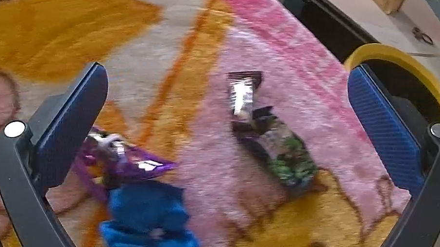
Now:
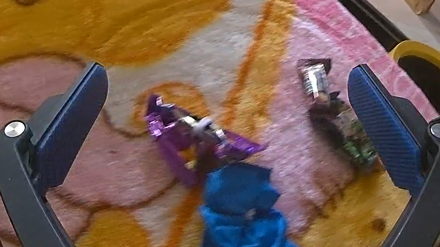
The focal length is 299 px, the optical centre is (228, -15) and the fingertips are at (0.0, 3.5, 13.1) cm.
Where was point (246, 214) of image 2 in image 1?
[150, 233]
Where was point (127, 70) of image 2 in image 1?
[48, 85]
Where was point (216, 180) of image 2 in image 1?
[116, 198]
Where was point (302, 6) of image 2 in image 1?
[241, 15]
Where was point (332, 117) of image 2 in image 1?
[257, 135]
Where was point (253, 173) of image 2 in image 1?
[160, 192]
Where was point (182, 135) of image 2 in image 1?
[92, 151]
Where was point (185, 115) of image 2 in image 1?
[93, 130]
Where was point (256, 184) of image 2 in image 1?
[163, 204]
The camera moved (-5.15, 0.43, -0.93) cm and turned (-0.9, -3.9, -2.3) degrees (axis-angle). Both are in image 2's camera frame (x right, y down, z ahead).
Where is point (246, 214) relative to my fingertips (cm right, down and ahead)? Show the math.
Same point in image 1: (150, 233)
Lens distortion: too large to triangulate
Estimated depth ≈ 13.7 cm
Right of the camera ≈ 1.1 cm
Down from the camera ≈ 13.5 cm
From the fingertips = (right, down, depth) − fingertips = (1.1, 13.5, 13.7) − (0.0, 3.5, 13.1) = (1.1, 10.0, 0.6) cm
If I closed now, would that point be between the fingertips? no
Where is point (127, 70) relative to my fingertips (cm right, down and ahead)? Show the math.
Same point in image 1: (48, 85)
Lens distortion: too large to triangulate
Estimated depth ≈ 21.3 cm
Right of the camera ≈ -7.7 cm
Down from the camera ≈ 6.6 cm
From the fingertips = (right, down, depth) − fingertips = (-7.7, 6.6, 21.3) − (0.0, 3.5, 13.1) = (-7.7, 3.1, 8.2) cm
If I closed now, would that point be between the fingertips? no
